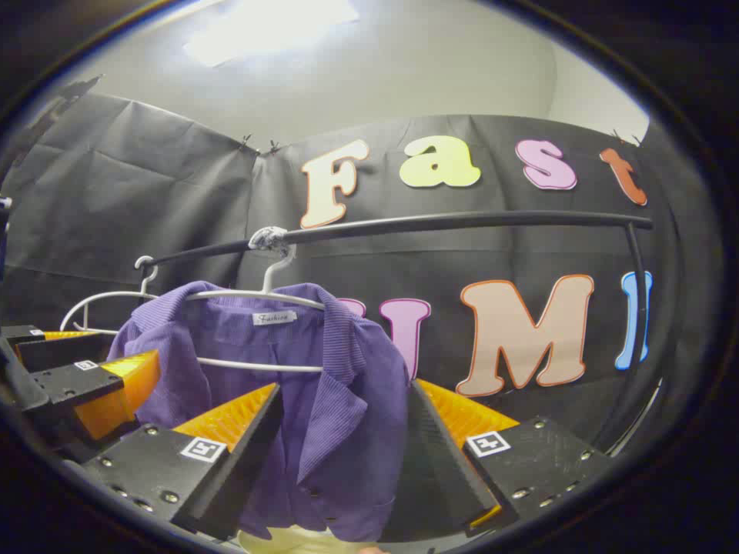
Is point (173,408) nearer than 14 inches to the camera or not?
yes
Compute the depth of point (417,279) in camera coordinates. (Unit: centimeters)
It's roughly 60.0 centimeters from the lens.
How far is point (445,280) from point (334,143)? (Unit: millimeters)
740 millimeters or so.
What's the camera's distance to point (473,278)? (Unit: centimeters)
The depth is 55.1 centimeters.
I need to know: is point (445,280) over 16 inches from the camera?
yes
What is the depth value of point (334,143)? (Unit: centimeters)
About 84.7 centimeters.
